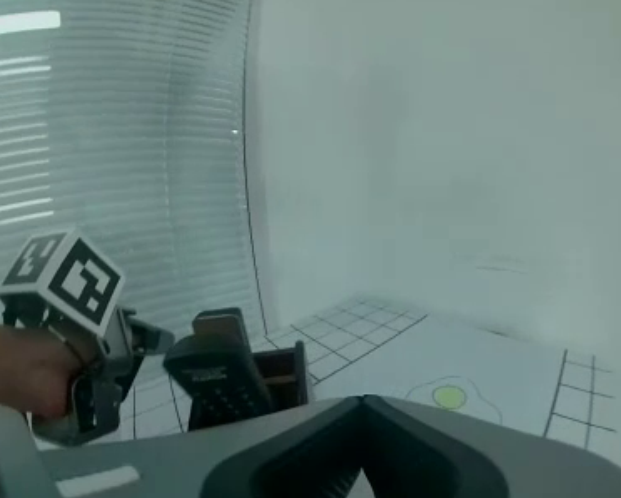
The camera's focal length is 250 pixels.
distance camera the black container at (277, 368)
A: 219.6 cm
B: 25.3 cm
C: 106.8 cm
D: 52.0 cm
B

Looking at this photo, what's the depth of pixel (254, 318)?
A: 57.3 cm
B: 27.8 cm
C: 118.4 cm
A

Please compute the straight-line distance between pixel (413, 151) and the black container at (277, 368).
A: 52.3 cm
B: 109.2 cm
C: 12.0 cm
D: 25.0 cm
A

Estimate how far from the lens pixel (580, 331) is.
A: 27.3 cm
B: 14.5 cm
A

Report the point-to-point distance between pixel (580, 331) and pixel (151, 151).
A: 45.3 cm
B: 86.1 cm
B

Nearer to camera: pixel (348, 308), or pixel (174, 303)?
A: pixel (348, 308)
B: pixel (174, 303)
B

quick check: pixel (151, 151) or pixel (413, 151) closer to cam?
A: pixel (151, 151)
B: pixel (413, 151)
A

